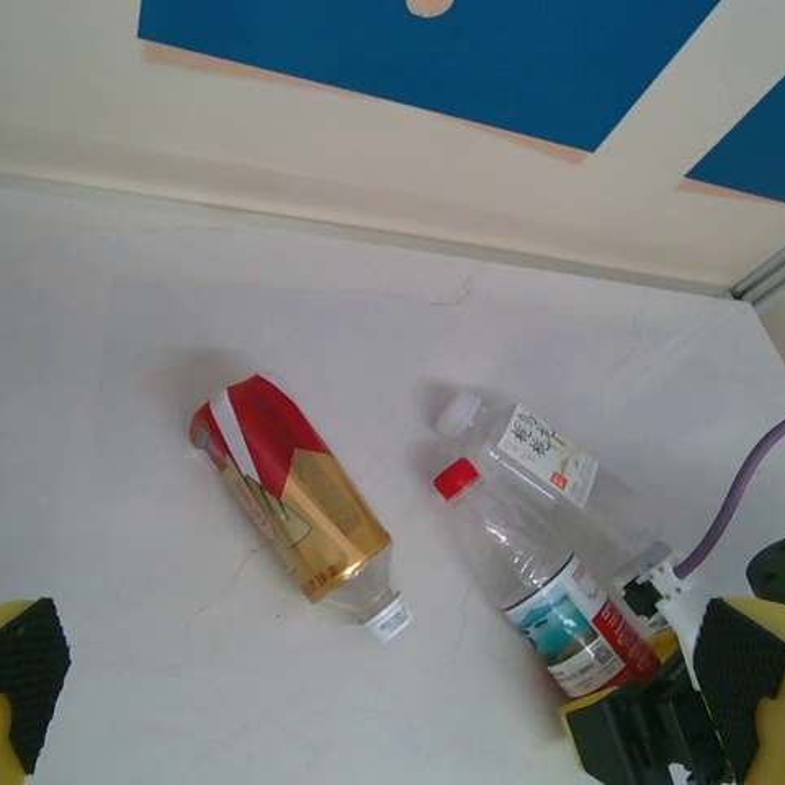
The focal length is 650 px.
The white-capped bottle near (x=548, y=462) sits 42 cm from the gripper's fingertips.
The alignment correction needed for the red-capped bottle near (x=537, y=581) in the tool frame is 11 cm right and 23 cm down.
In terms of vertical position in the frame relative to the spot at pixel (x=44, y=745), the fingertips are further up.
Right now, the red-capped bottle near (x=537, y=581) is 37 cm from the gripper tips.
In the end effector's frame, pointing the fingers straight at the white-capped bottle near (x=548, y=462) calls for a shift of 14 cm right and 19 cm down.
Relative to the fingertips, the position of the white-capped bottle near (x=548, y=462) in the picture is higher.
